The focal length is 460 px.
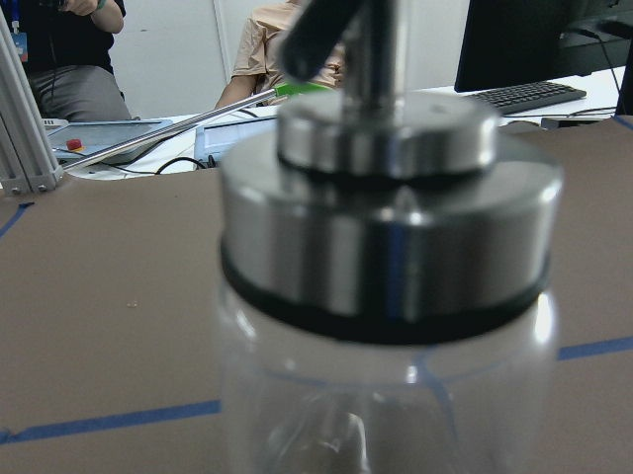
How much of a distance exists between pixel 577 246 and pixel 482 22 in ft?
1.382

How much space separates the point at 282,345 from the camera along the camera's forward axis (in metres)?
0.294

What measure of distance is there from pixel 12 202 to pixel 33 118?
10.9 cm

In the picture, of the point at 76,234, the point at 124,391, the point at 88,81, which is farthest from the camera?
the point at 88,81

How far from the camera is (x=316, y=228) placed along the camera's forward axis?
0.972 ft

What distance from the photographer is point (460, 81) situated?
721 millimetres

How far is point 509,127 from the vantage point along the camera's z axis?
760 millimetres

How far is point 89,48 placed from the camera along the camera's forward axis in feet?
4.863

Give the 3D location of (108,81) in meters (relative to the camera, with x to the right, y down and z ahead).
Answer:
(-0.665, -0.491, 1.452)

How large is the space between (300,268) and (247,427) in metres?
0.102

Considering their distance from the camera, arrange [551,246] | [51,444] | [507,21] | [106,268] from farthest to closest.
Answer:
[507,21] > [106,268] > [551,246] > [51,444]

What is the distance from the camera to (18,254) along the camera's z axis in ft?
1.514

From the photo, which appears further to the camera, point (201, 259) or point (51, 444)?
point (201, 259)

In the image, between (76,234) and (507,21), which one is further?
(507,21)

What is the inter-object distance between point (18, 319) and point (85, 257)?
0.091 metres

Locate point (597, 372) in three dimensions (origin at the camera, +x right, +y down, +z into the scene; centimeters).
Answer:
(17.4, 8.5, 28.3)

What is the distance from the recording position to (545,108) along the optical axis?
105.4 cm

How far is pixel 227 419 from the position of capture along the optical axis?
27.2 cm

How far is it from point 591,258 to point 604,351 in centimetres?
11.3

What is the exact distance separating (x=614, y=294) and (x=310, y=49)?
286 mm

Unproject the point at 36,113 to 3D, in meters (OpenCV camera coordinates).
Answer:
(-0.339, -0.148, 0.549)

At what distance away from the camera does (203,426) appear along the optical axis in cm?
27.0

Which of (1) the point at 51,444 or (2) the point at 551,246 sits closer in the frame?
(1) the point at 51,444
